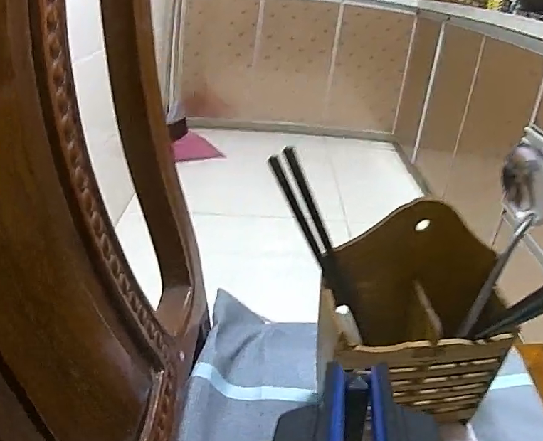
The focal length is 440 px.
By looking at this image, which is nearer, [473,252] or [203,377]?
[473,252]

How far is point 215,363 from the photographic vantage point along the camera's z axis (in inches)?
15.47

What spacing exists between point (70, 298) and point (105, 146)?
116.4cm

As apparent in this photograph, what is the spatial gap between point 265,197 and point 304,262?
16.34 inches

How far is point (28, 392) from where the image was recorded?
152mm

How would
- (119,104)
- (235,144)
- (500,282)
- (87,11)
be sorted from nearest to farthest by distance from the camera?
(119,104)
(87,11)
(500,282)
(235,144)

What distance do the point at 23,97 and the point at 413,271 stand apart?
287mm

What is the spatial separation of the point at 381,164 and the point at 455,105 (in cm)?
59.0

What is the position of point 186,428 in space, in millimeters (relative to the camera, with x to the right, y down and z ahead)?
(-77, 170, 332)

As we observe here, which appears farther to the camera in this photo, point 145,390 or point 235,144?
point 235,144

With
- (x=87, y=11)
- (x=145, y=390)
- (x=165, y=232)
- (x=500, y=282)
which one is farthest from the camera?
(x=500, y=282)

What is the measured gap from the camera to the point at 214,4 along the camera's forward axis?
6.373 feet

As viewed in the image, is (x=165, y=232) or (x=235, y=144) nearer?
(x=165, y=232)

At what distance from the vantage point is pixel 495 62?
1153 millimetres

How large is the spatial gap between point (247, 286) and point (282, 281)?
0.10 meters

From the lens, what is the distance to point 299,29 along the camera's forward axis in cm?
198.8

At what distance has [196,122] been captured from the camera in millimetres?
2263

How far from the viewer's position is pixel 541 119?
92.0cm

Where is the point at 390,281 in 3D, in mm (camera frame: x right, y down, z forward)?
(91, 46, 325)

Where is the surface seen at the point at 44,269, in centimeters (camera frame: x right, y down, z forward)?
(-10.6, 1.9, 18.1)

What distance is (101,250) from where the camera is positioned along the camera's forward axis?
0.758 feet

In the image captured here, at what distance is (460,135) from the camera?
1408 mm

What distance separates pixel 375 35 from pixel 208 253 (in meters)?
1.38
